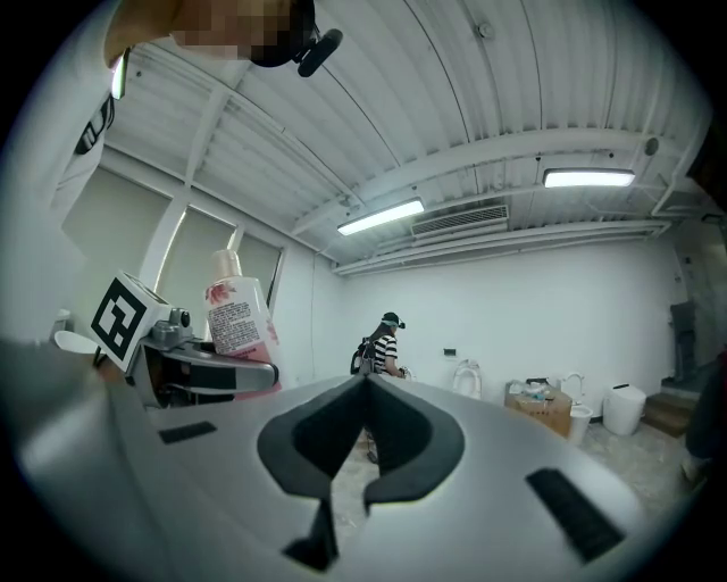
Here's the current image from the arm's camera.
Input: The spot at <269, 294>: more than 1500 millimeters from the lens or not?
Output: Yep
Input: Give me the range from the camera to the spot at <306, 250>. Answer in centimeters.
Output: That's 331.9 centimeters.
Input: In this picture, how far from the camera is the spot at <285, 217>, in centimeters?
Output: Maybe 263.4 centimeters.
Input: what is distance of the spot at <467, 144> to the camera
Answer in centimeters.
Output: The spot at <467, 144> sits about 119.9 centimeters away.
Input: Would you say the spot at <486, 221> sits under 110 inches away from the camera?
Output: Yep
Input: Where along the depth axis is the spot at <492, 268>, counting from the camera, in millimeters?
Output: I'd say 2338 millimeters.
